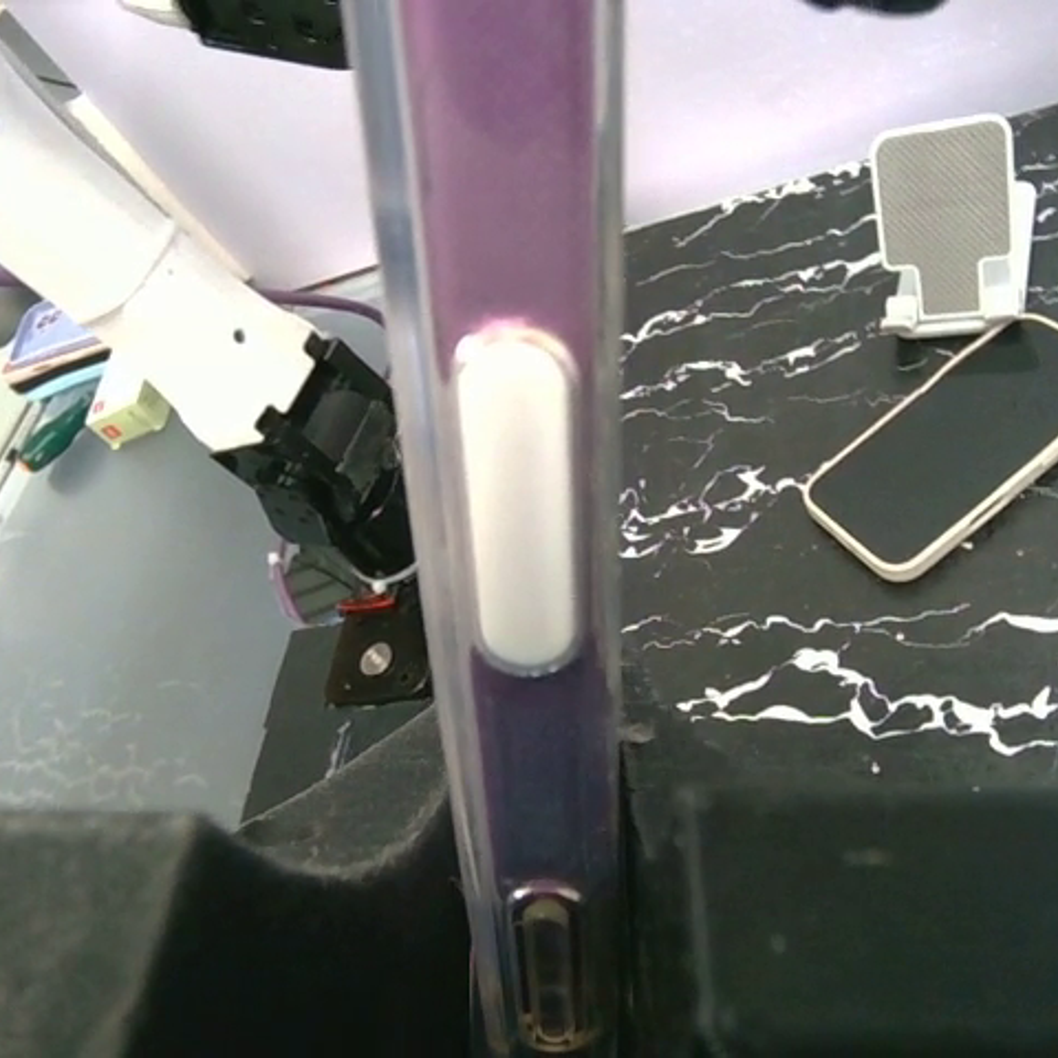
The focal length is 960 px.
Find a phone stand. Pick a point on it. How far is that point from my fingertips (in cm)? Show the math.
Where the fingertips would meet: pixel (557, 652), depth: about 14.9 cm
Phone stand: pixel (953, 199), depth: about 46.0 cm
Ahead = object depth - fingertip depth = 46.0 - 14.9 = 31.1 cm
Right of the fingertips: about 17.5 cm
Down from the fingertips: about -18.2 cm
Straight-line distance = sqrt(ahead^2 + right^2 + down^2) = sqrt(31.1^2 + 17.5^2 + (-18.2)^2) = 40.1 cm
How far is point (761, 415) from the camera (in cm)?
52.6
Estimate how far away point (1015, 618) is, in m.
0.403
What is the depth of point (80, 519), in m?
0.772
